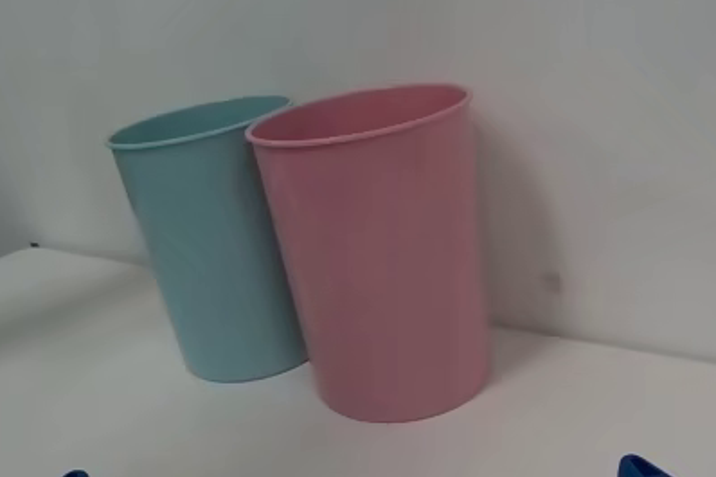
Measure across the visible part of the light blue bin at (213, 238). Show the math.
Real span ≈ 26.9 cm
Edge pixels: (198, 104), (214, 381)
Span in the image = √((214 − 198)² + (381 − 104)²) = 277 px
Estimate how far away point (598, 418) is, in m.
0.49
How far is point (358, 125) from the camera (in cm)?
59.8
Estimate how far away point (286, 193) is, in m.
0.48
